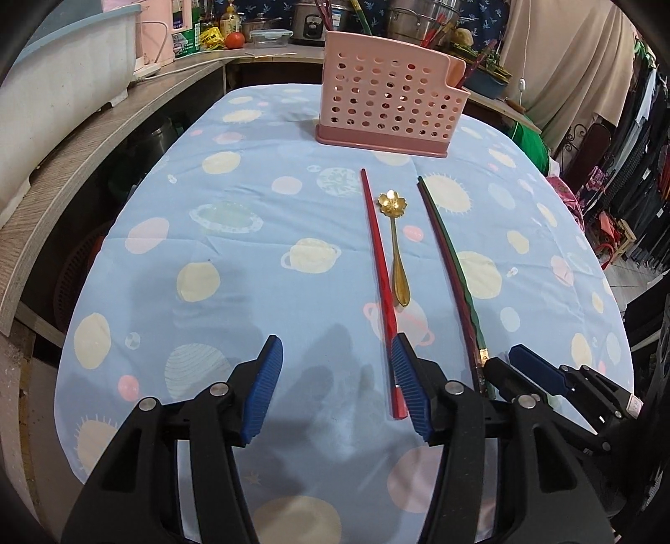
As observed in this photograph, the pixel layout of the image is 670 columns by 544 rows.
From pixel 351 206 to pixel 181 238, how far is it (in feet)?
0.504

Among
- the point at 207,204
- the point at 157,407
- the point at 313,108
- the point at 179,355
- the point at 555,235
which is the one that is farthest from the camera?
the point at 313,108

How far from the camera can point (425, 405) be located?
7.2cm

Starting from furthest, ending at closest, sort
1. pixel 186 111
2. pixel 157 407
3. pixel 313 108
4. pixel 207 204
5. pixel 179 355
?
pixel 186 111 → pixel 313 108 → pixel 207 204 → pixel 179 355 → pixel 157 407

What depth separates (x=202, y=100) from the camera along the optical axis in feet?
1.732

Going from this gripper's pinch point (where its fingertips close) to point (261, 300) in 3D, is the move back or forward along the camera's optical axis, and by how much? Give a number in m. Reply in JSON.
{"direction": "forward", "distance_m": 0.039}

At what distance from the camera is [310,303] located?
0.173 meters

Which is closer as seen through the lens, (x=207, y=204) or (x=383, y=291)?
(x=383, y=291)

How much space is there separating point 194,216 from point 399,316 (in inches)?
7.56

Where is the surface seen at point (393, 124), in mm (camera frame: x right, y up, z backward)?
(70, 179, -272)

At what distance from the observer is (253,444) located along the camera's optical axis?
11.8 cm

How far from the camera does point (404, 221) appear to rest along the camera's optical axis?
0.229 m

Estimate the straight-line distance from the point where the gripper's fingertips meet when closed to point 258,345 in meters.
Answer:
0.055

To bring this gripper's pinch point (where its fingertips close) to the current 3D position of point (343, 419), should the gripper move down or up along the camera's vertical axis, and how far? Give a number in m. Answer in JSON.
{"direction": "down", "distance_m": 0.052}

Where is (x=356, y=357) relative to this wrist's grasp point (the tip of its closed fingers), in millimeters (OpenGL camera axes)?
(13, -20, -25)

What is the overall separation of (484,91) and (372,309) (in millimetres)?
969

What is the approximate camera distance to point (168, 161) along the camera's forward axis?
9.75 inches

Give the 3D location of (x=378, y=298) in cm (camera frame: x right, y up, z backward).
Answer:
(3.0, -1.9, -18.1)

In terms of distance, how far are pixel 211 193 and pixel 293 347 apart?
0.553 feet

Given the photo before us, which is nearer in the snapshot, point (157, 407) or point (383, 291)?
point (157, 407)

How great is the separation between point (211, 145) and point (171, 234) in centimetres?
15.3

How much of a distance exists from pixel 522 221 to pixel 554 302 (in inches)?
4.63

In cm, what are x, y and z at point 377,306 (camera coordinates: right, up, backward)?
(2.9, -2.4, -17.8)

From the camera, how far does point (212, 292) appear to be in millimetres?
167

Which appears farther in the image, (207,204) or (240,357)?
(207,204)

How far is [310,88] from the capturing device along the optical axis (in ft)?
1.407

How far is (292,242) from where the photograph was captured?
200 millimetres
